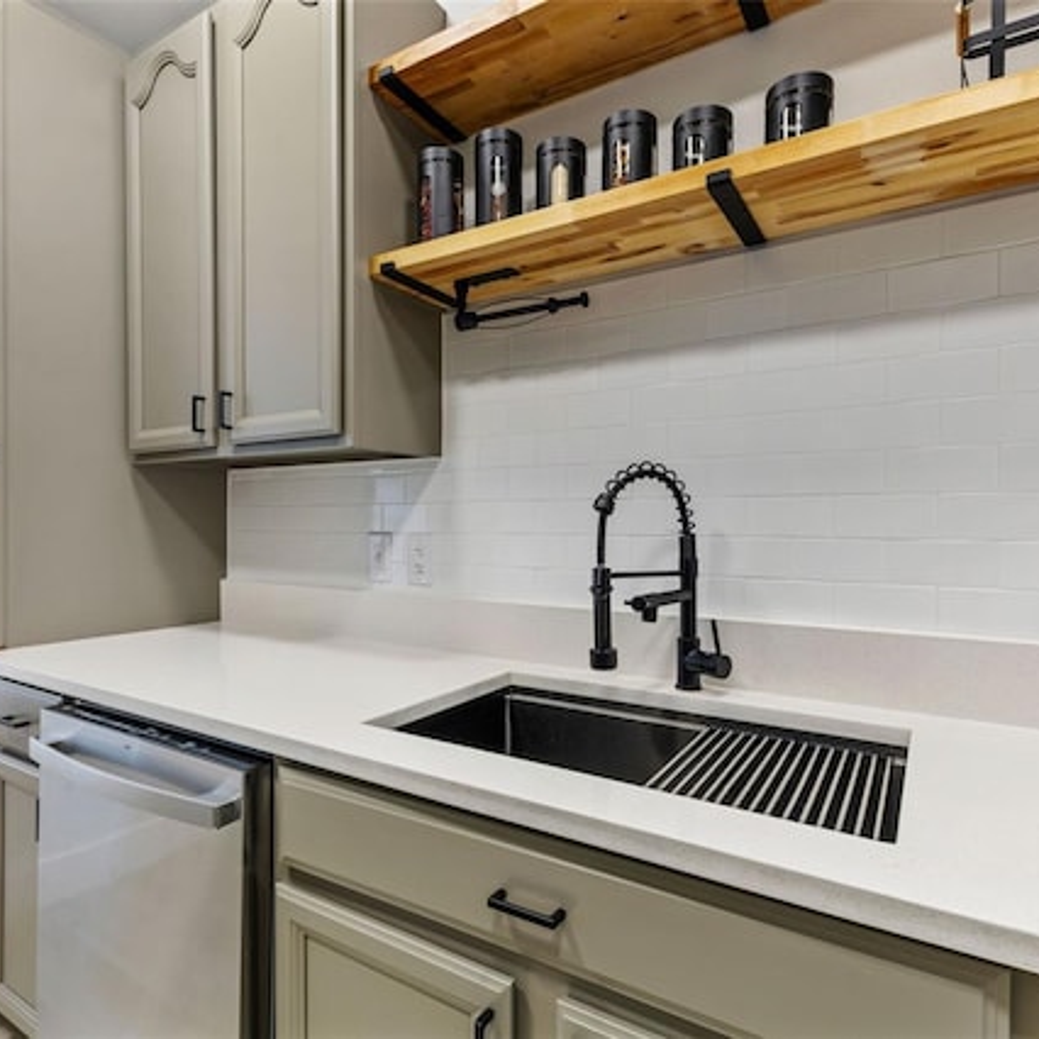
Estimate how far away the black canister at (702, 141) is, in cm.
126.4
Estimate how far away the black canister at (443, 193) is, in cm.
157.5
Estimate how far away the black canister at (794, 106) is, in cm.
115.9
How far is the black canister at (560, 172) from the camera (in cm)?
142.6
